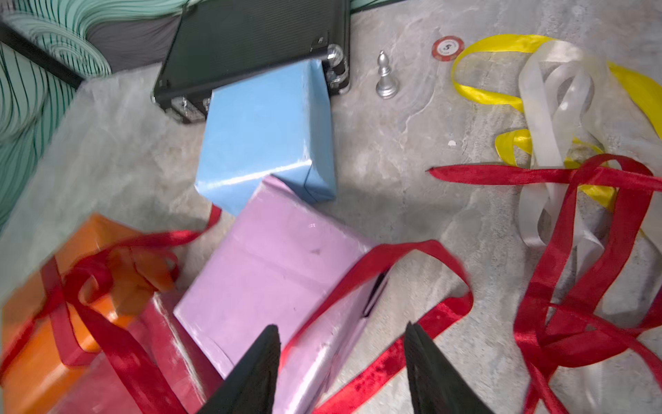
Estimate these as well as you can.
the depth move for the yellow ribbon located at (509, 43) to reach the red ribbon located at (141, 377), relative to the camera, is closer
Sliding the yellow ribbon located at (509, 43) over to the red ribbon located at (141, 377) would move it in the image in this vertical direction: down.
Keeping the gripper fixed, to line up with it the red ribbon located at (141, 377) would have to be pushed in this view to the right.
The gripper lines up with the silver pawn located at (387, 85) by moving to the right.
Relative to the gripper, the yellow ribbon located at (509, 43) is on the right.
